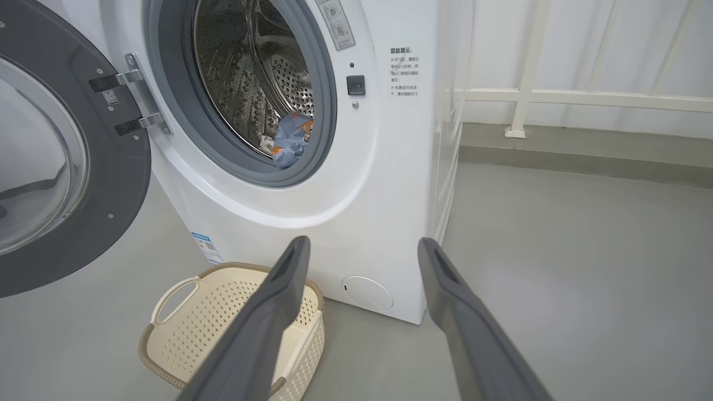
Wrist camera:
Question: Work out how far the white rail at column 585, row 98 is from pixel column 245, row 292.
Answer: Around 113.0 cm.

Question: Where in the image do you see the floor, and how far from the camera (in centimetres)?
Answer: column 562, row 278, 57.9 cm

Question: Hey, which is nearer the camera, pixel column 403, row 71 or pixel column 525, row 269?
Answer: Pixel column 403, row 71.

